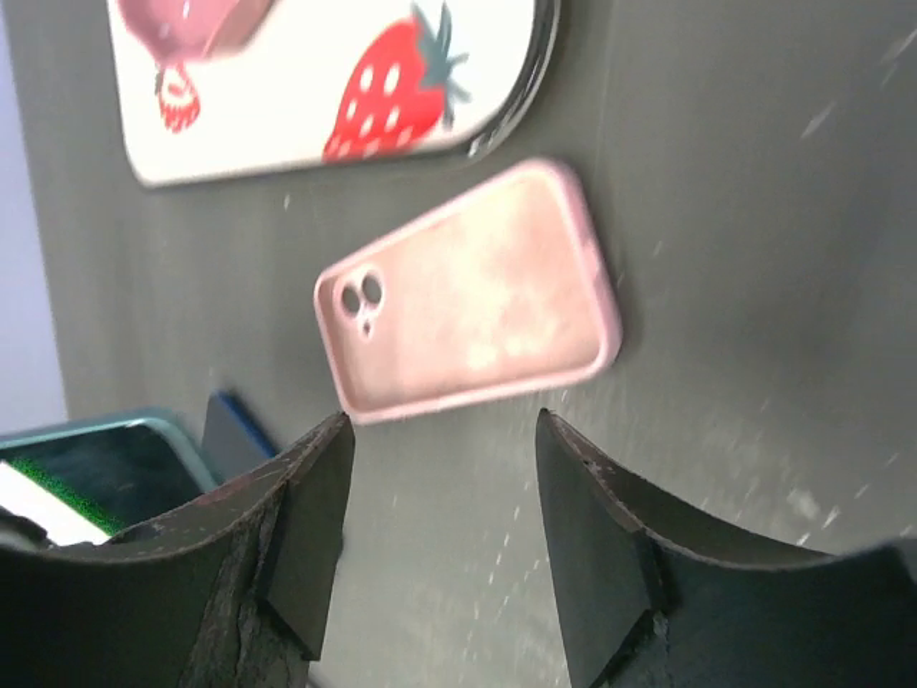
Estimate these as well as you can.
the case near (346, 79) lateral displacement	Left 4.7 cm.
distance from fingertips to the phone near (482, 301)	8.8 cm.
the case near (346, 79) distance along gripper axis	17.7 cm.
